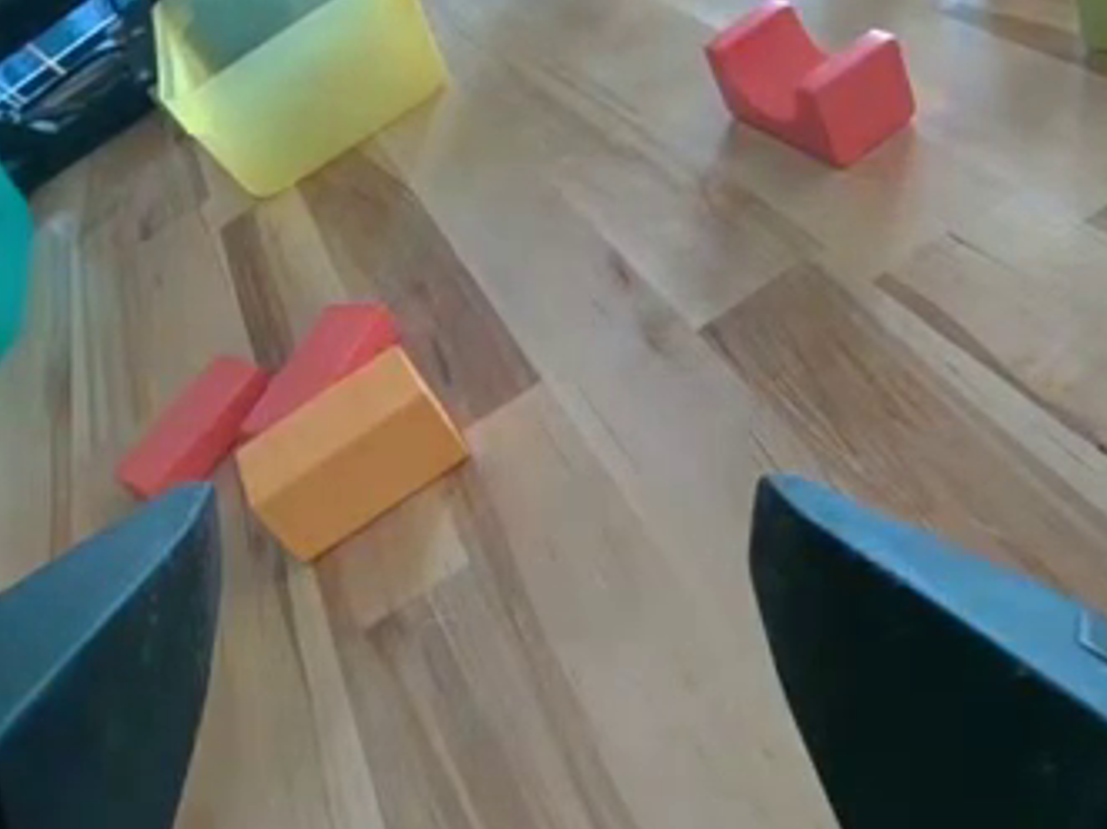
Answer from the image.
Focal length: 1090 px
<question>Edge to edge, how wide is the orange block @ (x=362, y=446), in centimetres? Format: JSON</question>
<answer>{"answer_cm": 3.8}</answer>
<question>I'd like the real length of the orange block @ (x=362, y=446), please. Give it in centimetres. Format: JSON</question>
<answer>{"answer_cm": 6.1}</answer>
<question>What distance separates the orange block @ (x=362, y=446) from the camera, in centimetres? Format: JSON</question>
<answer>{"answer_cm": 31.3}</answer>
